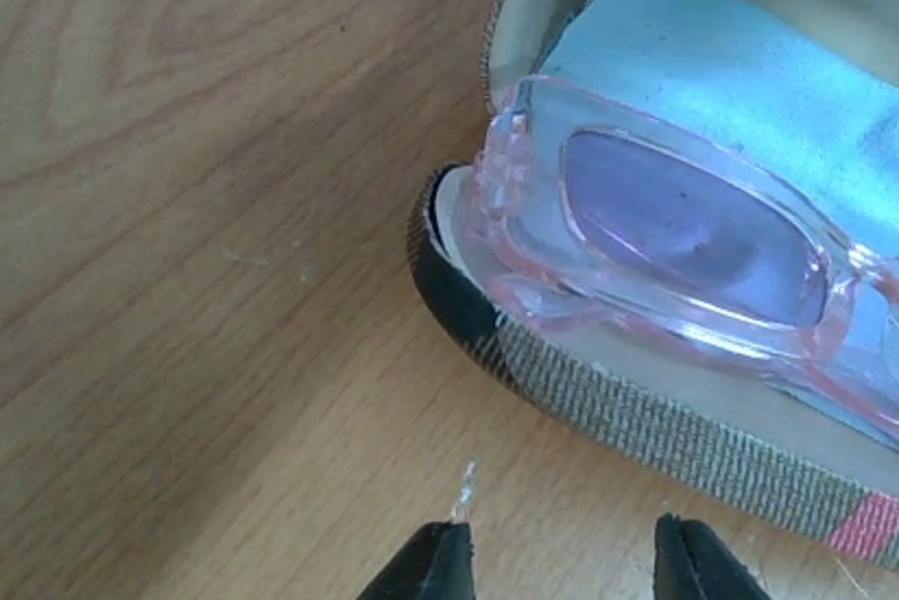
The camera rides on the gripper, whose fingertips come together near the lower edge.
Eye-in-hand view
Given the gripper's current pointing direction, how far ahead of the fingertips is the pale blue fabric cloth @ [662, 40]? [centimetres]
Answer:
8.1 cm.
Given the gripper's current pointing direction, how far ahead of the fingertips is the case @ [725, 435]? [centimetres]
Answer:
1.8 cm.
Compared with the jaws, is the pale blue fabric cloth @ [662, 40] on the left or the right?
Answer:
Right.
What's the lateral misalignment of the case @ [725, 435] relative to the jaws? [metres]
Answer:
Right: 0.021 m.
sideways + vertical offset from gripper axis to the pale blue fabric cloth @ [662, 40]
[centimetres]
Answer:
Right: 1.7 cm / up: 4.4 cm.
